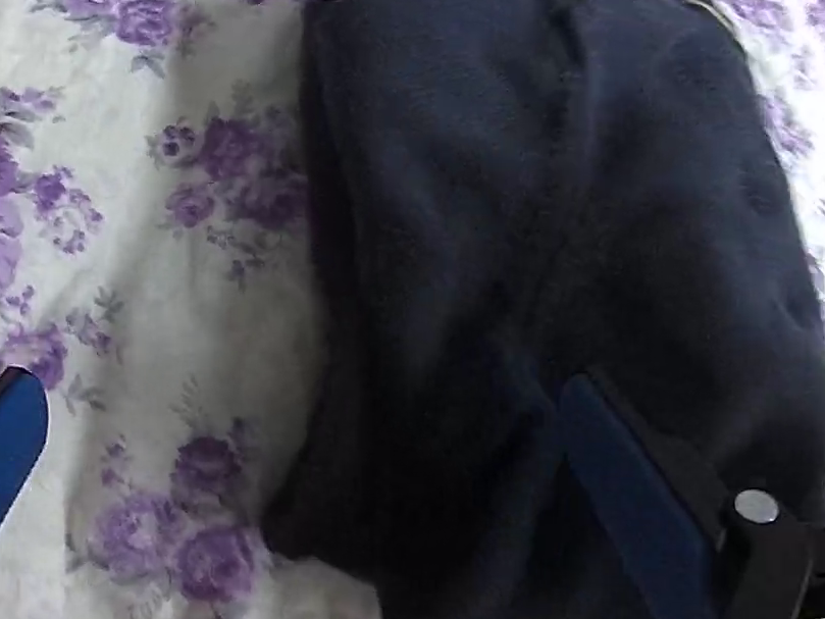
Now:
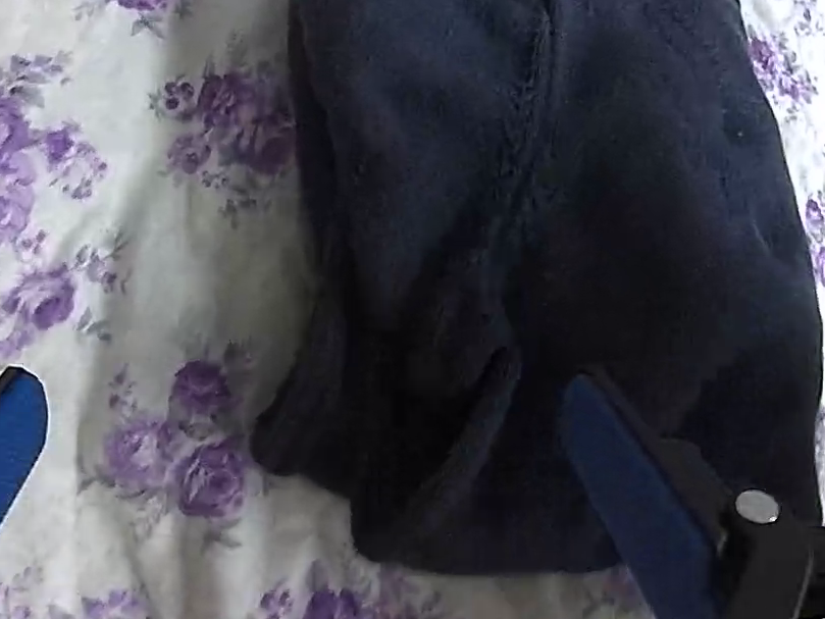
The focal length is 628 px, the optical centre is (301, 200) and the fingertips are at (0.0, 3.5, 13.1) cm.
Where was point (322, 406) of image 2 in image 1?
[340, 480]
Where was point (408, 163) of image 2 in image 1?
[433, 221]
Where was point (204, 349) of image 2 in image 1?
[209, 423]
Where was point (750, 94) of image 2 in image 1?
[765, 157]
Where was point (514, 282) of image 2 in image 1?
[539, 344]
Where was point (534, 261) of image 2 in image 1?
[560, 324]
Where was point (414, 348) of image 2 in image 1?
[438, 413]
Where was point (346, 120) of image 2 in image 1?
[368, 175]
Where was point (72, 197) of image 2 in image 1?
[63, 250]
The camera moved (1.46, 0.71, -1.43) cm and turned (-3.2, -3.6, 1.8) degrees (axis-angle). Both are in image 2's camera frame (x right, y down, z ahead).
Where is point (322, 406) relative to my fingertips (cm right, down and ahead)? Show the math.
Match in image 1: (340, 480)
Lens distortion: large, but it mostly cancels out here
Without the rotation = (340, 480) rotated by (3.2, 3.6, -1.8) degrees = (387, 439)
Disparity in x = 387 - 322 = 65 px
Pixels from centre = 387 - 301 = 86 px
Depth = (focal length · move right - pixels from centre · move ahead) / disparity = (628 · 1.46 - 86 · (-1.43)) / 65 = (916.88 - (-122.98)) / 65 = 1039.86 / 65 = 16.0 cm
Right of the camera ≈ 0.6 cm
Down from the camera ≈ 5.4 cm
Offset = (right, down, depth) - fingertips = (0.6, 5.4, 16.0) - (0.0, 3.5, 13.1) = (0.6, 1.9, 2.9) cm
Between the fingers? no
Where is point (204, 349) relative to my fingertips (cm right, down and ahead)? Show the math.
Match in image 1: (209, 423)
Lens distortion: small
Without the rotation = (209, 423) rotated by (3.2, 3.6, -1.8) degrees = (257, 385)
Disparity in x = 257 - 204 = 53 px
Pixels from centre = 257 - 301 = -44 px
Depth = (focal length · move right - pixels from centre · move ahead) / disparity = (628 · 1.46 - (-44) · (-1.43)) / 53 = (916.88 - 62.92) / 53 = 853.96 / 53 = 16.1 cm
Right of the camera = (x - centre x) · depth / focal length = (204 - 301) · 16.1 / 628 = -2.5 cm
Down from the camera = (y - centre y) · depth / focal length = (349 - 200) · 16.1 / 628 = 3.8 cm
Offset = (right, down, depth) - fingertips = (-2.5, 3.8, 16.1) - (0.0, 3.5, 13.1) = (-2.5, 0.3, 3.0) cm
Between the fingers? no
